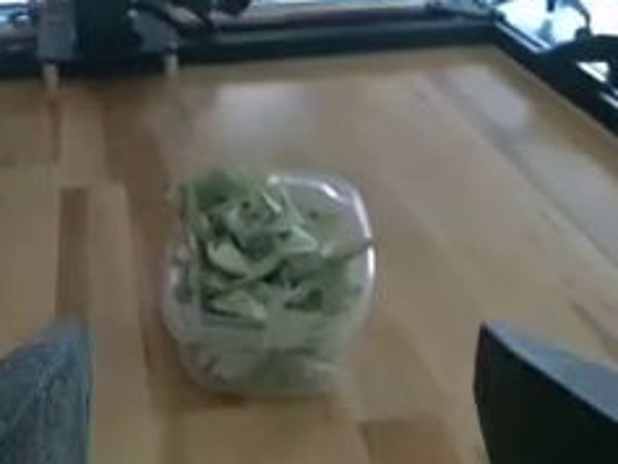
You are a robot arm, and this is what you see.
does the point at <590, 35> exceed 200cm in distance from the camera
nope
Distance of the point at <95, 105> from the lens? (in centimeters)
around 67.4cm
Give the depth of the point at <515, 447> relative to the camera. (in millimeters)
around 98mm
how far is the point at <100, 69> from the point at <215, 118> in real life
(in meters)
around 0.146m
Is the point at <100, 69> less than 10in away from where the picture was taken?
nope
